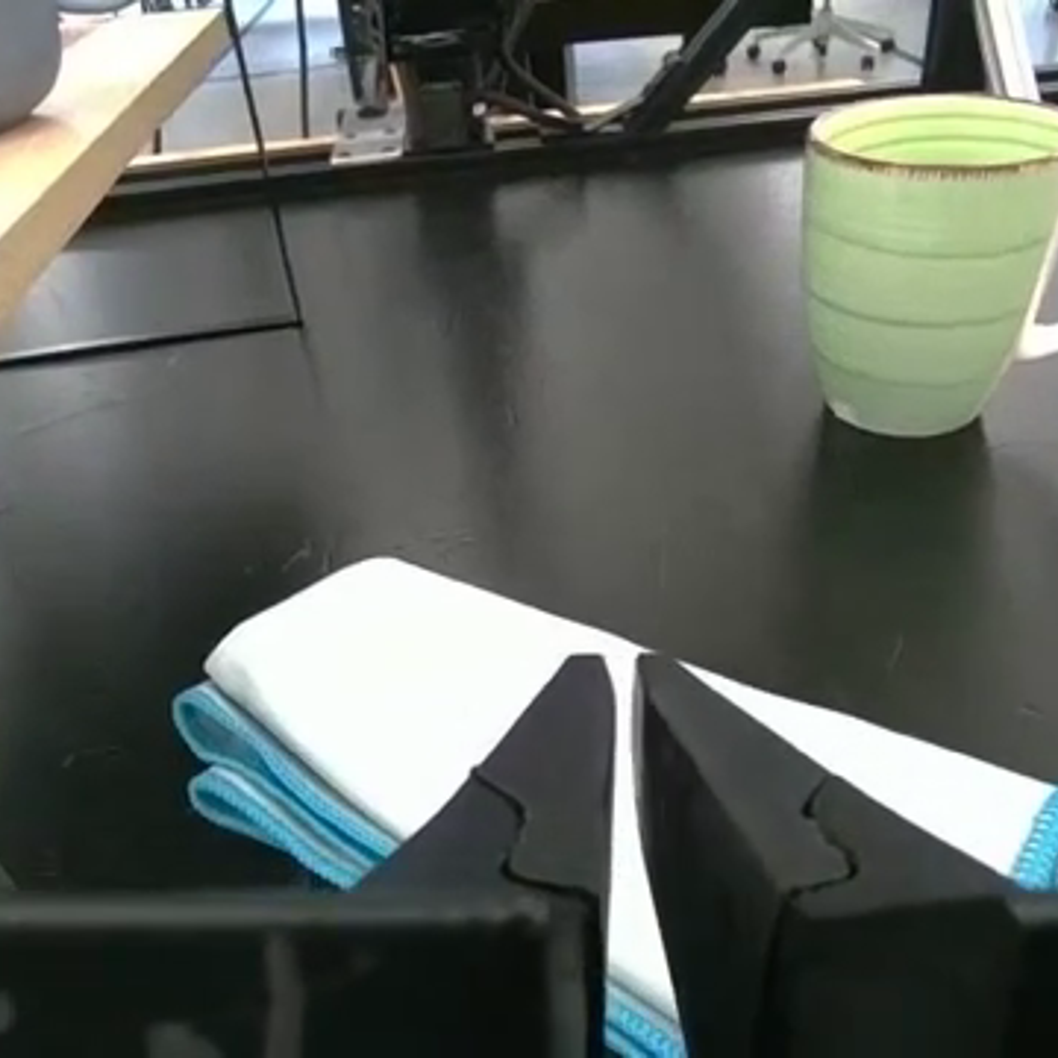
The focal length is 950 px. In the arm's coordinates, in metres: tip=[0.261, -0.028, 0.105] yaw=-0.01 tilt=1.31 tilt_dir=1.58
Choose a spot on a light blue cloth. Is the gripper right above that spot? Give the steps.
Light blue cloth: pixel (254, 792)
Spot straight below the gripper: below the image
Gap right in the image ≈ -0.086 m
Gap up in the image ≈ 0.074 m
Image right, in the arm's axes = (cos(yaw), sin(yaw)) = (cos(-0.01), sin(-0.01)) = (1.000, -0.010)
Image up, in the arm's axes = (-sin(yaw), cos(yaw)) = (0.010, 1.000)
Move = gap right × image right + gap up × image up = -0.086 × (1.000, -0.010) + 0.074 × (0.010, 1.000) = (-0.085, 0.075) m
Goal = tip + move = (0.261, -0.028) + (-0.085, 0.075) = (0.176, 0.047) m
Distance to move = √((-0.085)² + 0.075²) = 0.113 m
Lined up (within 0.02 m)? 0.113 ≥ 0.02, so no
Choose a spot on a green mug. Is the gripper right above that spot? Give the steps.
Green mug: pixel (947, 189)
Spot straight below the gripper: below the image
Gap right in the image ≈ 0.116 m
Gap up in the image ≈ 0.220 m
Image right, in the arm's axes = (cos(yaw), sin(yaw)) = (cos(-0.01), sin(-0.01)) = (1.000, -0.010)
Image up, in the arm's axes = (-sin(yaw), cos(yaw)) = (0.010, 1.000)
Move = gap right × image right + gap up × image up = 0.116 × (1.000, -0.010) + 0.220 × (0.010, 1.000) = (0.118, 0.219) m
Goal = tip + move = (0.261, -0.028) + (0.118, 0.219) = (0.379, 0.191) m
Distance to move = √(0.118² + 0.219²) = 0.249 m
Lined up (within 0.02 m)? 0.249 ≥ 0.02, so no
